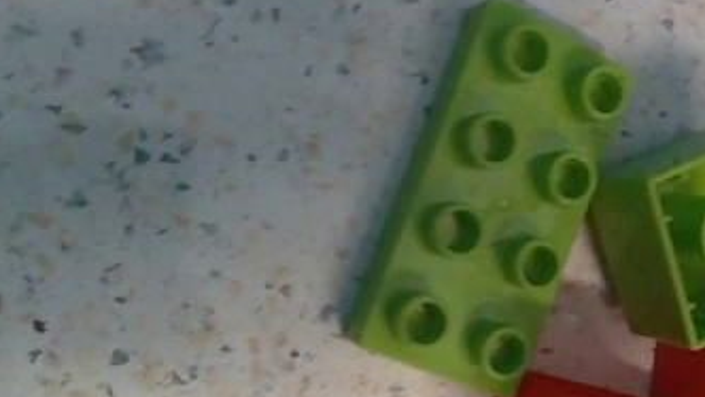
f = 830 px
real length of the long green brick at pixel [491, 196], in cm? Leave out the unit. 6.3
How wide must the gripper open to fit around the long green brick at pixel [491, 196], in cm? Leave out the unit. 3.2
